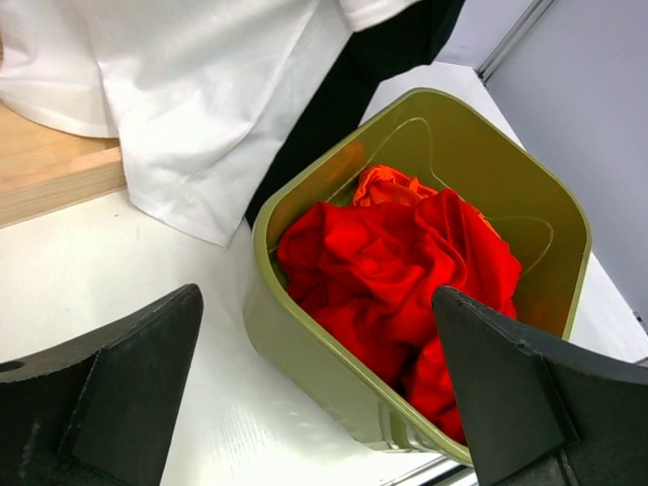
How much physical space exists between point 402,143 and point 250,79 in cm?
21.5

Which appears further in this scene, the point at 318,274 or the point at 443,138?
the point at 443,138

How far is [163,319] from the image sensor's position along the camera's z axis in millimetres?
114

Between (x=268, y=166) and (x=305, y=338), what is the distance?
0.25 meters

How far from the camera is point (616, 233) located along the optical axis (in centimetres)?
77.2

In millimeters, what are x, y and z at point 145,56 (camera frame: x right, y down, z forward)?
(-215, -227, 466)

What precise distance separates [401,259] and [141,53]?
0.39 metres

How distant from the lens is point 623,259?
0.77 m

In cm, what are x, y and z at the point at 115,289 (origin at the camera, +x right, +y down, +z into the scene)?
(-21.1, 4.3, 39.5)

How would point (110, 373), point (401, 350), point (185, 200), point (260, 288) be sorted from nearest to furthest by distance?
point (110, 373) < point (260, 288) < point (401, 350) < point (185, 200)

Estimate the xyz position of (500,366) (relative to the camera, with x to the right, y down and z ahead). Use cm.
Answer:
(4.4, 3.0, 9.8)

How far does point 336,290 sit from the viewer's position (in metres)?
0.36

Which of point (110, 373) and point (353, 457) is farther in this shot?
point (353, 457)

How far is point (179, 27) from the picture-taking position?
444mm

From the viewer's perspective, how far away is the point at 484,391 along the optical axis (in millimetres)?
107

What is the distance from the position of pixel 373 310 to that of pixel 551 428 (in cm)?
24.9

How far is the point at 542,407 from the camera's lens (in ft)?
0.26

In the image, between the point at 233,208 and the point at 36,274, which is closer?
the point at 36,274

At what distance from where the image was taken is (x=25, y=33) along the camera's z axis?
46.7 centimetres

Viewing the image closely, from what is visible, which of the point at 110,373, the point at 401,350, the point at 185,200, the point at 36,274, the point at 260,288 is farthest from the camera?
the point at 185,200

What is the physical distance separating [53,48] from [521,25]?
35.52 inches

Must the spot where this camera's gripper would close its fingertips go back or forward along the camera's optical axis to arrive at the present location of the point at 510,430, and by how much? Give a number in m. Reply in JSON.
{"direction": "back", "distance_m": 0.056}

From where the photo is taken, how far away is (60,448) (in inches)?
2.75

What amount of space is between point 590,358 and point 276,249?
0.34 meters

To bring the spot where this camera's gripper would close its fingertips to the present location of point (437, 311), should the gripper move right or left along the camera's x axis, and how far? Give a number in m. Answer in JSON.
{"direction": "right", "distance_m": 0.045}

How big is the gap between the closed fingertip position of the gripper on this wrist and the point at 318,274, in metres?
0.23

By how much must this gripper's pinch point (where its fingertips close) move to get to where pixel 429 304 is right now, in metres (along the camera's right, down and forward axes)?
(0.082, 0.025, 0.153)
